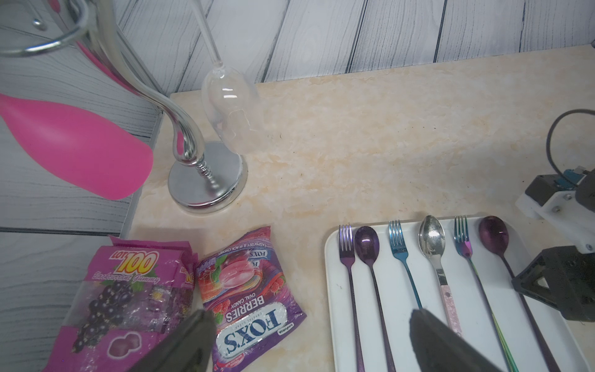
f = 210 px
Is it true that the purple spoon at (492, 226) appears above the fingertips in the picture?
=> Yes
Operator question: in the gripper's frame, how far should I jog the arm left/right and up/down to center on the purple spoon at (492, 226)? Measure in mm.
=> 294 millimetres to the right; 97 millimetres down
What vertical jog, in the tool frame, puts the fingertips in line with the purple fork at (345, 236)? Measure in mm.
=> 114 millimetres down
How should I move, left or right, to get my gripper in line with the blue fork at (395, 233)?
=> Right
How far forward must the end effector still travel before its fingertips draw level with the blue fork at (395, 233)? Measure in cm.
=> Roughly 20.7 centimetres
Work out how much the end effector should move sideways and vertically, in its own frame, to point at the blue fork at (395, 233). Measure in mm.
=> 145 millimetres to the right; 110 millimetres down
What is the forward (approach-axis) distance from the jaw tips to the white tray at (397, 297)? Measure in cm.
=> Roughly 14.2 centimetres
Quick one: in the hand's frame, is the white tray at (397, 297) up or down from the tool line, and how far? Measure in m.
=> 0.167 metres down
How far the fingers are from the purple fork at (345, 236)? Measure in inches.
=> Roughly 9.5 inches
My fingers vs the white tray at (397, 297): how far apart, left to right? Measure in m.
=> 0.134 metres to the right
